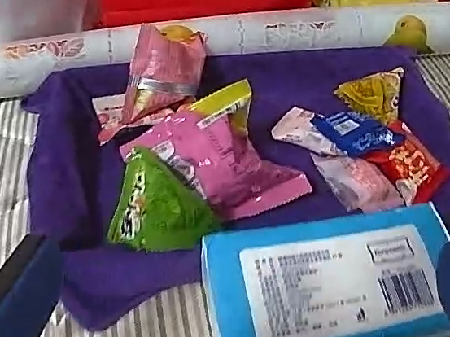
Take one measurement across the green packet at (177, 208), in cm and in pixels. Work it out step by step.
Physical span ~ 6.8 cm
Opposite edges: (121, 193), (217, 220)
Apparent span = sqrt((217 - 121)**2 + (220 - 193)**2) = 100 px
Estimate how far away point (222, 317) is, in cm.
25.3
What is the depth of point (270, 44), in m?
0.476
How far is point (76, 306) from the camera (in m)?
0.288
